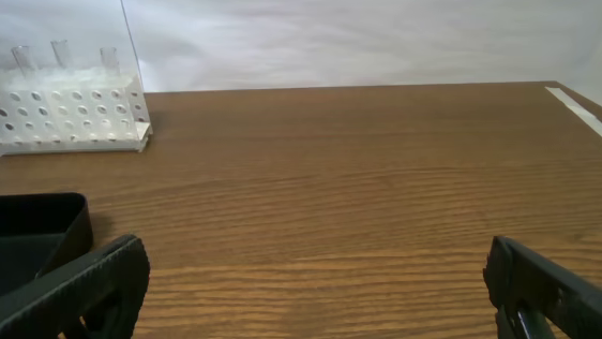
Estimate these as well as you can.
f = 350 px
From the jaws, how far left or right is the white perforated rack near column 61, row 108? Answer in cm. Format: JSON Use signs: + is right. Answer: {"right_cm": -32.3}
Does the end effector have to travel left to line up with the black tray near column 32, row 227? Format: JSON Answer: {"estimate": true}
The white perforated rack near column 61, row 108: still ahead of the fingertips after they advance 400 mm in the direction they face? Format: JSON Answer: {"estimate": false}
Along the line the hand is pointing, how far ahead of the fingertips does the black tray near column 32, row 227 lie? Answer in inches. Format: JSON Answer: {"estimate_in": 5.5}
